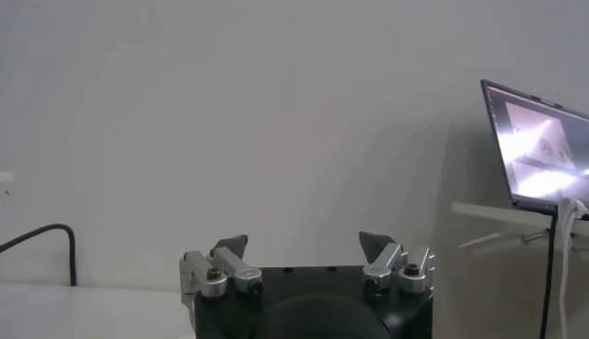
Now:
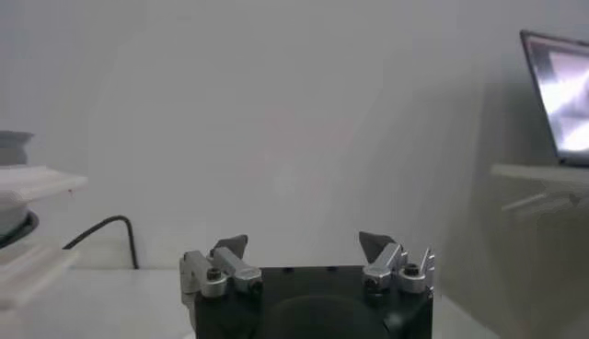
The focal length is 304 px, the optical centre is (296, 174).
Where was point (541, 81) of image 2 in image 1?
[498, 128]
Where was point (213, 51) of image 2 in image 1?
[187, 62]
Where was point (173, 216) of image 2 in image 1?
[124, 230]
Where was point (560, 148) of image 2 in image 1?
[513, 191]
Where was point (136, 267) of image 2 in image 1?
[74, 284]
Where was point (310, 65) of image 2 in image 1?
[285, 88]
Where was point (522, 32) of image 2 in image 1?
[482, 81]
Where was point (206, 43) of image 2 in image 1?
[181, 54]
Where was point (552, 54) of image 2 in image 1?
[508, 105]
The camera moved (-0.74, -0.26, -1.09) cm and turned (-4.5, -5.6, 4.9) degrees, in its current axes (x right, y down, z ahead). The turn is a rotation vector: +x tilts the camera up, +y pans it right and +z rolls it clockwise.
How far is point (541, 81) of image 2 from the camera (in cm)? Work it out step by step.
Match in image 1: (498, 128)
Lens distortion: small
Corrected for the turn = (498, 128) rotated by (4.5, 5.6, -4.9) degrees = (542, 79)
Shift in y = 79 - 81 = -2 px, too small to triangulate
Estimated depth ~ 54.5 cm
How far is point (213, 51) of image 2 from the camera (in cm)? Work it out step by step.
Match in image 1: (187, 62)
Lens distortion: small
Corrected for the turn = (187, 62) rotated by (4.5, 5.6, -4.9) degrees = (207, 47)
Shift in x = 207 - 213 = -6 px, too small to triangulate
Estimated depth ~ 52.0 cm
